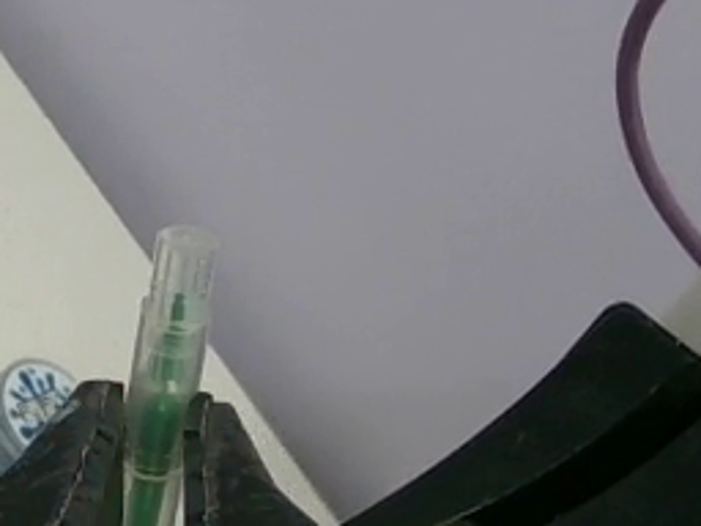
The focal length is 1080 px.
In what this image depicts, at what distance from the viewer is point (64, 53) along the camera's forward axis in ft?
2.640

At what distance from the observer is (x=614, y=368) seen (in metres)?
0.208

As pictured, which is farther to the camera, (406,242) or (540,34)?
(406,242)

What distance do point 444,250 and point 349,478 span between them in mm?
188

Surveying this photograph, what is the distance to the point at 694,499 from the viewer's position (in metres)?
0.185

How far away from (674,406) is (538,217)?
1.745 feet

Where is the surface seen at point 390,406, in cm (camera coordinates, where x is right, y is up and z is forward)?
(2.7, -10.4, 78.3)

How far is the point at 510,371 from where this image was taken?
2.465ft

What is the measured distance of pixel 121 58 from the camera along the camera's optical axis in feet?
2.593

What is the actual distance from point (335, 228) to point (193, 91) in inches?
5.68

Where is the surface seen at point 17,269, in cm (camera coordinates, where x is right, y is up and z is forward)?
(-20.5, -0.4, 64.3)

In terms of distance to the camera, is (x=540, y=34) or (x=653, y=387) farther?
(x=540, y=34)

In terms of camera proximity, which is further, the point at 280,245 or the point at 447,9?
the point at 280,245

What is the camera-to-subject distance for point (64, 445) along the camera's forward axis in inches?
4.63

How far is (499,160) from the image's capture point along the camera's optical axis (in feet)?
2.385

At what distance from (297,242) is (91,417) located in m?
0.651

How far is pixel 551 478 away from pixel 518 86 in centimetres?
54.6

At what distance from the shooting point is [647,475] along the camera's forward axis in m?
0.190

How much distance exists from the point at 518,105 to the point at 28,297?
0.335m

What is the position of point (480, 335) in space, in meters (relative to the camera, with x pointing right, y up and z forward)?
(0.086, -0.050, 0.754)

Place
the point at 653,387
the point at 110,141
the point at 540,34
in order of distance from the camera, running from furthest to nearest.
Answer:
the point at 110,141 → the point at 540,34 → the point at 653,387

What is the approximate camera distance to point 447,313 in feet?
2.484

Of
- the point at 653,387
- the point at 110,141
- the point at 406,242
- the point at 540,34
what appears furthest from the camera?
the point at 110,141
